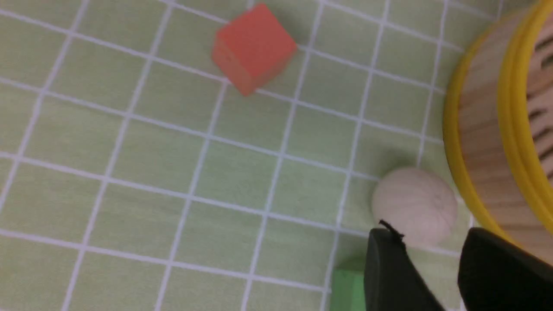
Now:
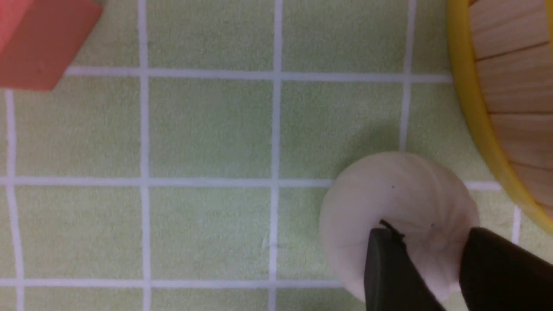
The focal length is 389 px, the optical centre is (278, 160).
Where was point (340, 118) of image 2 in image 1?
[387, 148]
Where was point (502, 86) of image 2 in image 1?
[470, 144]
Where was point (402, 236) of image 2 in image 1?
on the gripper
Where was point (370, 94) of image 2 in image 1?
[403, 140]
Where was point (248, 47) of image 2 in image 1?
[348, 102]
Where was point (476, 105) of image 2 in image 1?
[456, 155]
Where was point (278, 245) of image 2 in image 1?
[344, 207]
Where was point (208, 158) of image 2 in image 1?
[317, 151]
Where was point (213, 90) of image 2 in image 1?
[326, 118]
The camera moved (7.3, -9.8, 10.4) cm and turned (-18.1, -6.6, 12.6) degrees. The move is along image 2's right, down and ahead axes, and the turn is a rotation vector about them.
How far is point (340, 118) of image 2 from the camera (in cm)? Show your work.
Match in image 1: (387, 148)
Lens distortion: small
With the camera's turn undone = (387, 148) rotated by (18.1, 6.6, -12.6) degrees = (427, -16)
Shift in y = -16 - 118 = -134 px
Pixels from centre = -16 - 160 = -176 px
Depth = (focal length × move down - pixels from centre × move ahead) / shift = (389 × (-9.8) - (-176) × 10.4) / (-134) = (-3812.2 - (-1830.4)) / (-134) = -1981.8 / (-134) = 14.8 cm
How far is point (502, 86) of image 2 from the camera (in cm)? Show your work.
Match in image 1: (470, 144)
Lens distortion: small
With the camera's turn undone = (470, 144) rotated by (18.1, 6.6, -12.6) degrees = (525, -46)
Shift in y = -46 - 86 = -132 px
Pixels from centre = -46 - 160 = -206 px
Depth = (focal length × move down - pixels from centre × move ahead) / shift = (389 × (-9.8) - (-206) × 10.4) / (-132) = (-3812.2 - (-2142.4)) / (-132) = -1669.8 / (-132) = 12.7 cm
